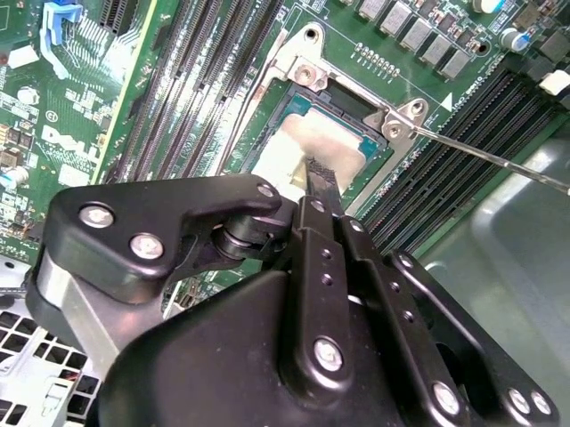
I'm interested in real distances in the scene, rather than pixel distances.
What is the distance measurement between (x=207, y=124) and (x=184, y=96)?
1.5cm

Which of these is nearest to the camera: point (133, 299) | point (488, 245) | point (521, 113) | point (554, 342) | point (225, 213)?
point (133, 299)

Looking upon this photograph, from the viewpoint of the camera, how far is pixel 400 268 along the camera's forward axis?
0.114 metres

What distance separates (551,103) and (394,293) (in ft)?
0.395

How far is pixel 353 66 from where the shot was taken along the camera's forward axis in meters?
0.144

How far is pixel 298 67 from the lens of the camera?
141 millimetres

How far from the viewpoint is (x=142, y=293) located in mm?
70

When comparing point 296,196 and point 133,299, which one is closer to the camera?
point 133,299

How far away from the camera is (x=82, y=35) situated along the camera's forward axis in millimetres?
138

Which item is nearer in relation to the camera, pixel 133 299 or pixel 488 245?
pixel 133 299

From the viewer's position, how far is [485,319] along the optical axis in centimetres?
15.5

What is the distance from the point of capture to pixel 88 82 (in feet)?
0.487

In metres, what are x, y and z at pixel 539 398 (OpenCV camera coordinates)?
(0.063, 0.046, 0.086)

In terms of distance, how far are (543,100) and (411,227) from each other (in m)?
0.081

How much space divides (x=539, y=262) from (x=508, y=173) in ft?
0.161

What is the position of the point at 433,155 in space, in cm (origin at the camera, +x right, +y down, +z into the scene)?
(7.0, -2.6, 16.4)

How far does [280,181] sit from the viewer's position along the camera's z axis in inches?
6.55
